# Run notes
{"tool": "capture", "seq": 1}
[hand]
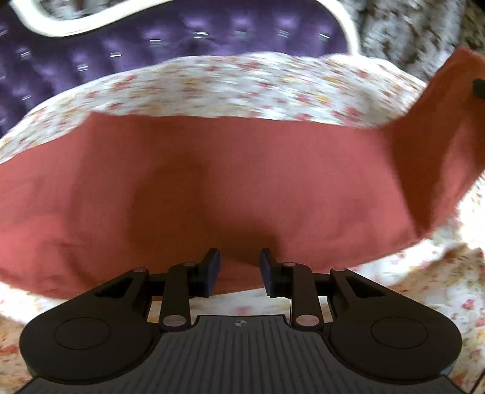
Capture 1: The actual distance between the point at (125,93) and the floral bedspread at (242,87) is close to 215 mm.
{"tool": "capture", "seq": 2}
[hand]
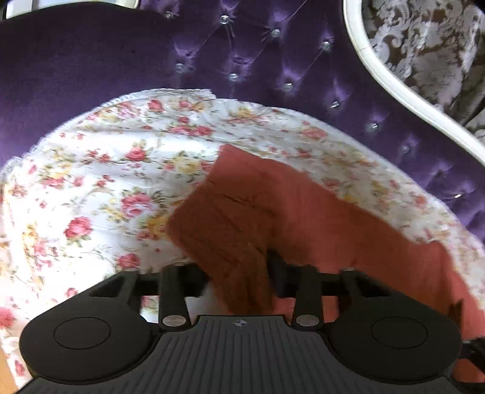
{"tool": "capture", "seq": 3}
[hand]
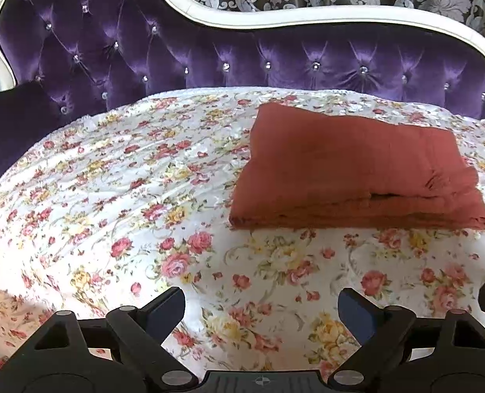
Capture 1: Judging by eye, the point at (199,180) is 202 mm from the camera.
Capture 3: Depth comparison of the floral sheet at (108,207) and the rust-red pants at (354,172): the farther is the floral sheet.
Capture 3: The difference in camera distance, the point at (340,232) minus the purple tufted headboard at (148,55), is -334 mm.
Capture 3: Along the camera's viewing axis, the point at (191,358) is 186 mm out.
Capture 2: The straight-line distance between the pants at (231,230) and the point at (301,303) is 82 mm.
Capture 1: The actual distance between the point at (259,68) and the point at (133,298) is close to 429 mm.
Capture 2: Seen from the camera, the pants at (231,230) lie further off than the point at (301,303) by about 76 mm.
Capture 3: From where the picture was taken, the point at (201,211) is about 289 mm away.
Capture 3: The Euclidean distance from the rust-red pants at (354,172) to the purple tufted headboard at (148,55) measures 549 mm.
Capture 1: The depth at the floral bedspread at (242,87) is 323 mm.
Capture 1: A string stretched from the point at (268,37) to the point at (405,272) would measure 516 mm.
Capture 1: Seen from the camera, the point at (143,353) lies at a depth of 44 mm.
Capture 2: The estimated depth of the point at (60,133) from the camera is 197 mm.
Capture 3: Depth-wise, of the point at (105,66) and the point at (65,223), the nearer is the point at (65,223).
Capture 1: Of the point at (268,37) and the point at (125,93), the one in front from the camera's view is the point at (125,93).
